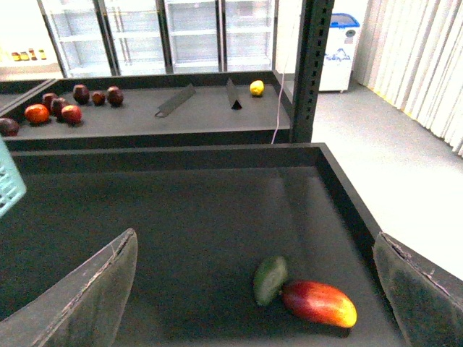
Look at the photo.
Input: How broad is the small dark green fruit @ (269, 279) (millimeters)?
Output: Best guess: 58 mm.
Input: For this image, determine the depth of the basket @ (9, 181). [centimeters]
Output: The basket @ (9, 181) sits about 42.8 cm away.
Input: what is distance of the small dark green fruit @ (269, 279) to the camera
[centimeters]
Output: The small dark green fruit @ (269, 279) sits about 50.5 cm away.
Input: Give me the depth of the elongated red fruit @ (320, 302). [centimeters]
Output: It's roughly 46.0 cm from the lens.
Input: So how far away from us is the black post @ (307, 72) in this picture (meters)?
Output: It's roughly 0.777 m from the lens.
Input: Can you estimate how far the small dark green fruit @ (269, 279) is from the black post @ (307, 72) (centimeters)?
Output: About 55.5 cm, straight-line.
